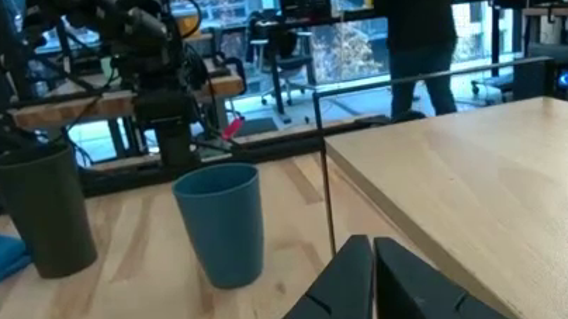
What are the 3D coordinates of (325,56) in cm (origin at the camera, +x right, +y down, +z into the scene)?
(45.5, -109.2, 493.4)

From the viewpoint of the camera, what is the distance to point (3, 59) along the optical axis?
6.937 ft

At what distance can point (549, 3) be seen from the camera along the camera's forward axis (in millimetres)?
3756

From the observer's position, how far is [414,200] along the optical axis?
21.1 cm

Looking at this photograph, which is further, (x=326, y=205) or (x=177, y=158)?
(x=177, y=158)

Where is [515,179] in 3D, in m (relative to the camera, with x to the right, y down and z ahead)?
(0.114, 0.010, 0.215)

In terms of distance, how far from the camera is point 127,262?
20.47 inches

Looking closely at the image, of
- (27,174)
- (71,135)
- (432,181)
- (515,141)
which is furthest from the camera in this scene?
(71,135)

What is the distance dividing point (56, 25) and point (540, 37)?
433.0cm

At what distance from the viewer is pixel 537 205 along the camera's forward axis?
7.30 inches

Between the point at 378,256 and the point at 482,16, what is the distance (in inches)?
207.88

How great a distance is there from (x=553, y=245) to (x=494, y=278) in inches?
1.24

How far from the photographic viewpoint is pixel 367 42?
4905 millimetres

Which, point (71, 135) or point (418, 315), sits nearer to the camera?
point (418, 315)

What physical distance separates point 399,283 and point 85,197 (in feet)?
2.41

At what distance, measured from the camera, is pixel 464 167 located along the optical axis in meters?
0.24

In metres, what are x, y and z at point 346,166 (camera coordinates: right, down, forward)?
(0.039, 0.004, 0.282)

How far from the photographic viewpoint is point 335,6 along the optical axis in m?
4.74

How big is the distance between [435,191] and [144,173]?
0.61 meters

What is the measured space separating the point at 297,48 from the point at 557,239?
193.72 inches

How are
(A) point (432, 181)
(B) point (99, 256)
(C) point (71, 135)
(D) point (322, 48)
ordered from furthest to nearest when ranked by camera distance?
(D) point (322, 48)
(C) point (71, 135)
(B) point (99, 256)
(A) point (432, 181)

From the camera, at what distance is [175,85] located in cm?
71.4

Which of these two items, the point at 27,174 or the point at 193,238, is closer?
the point at 193,238
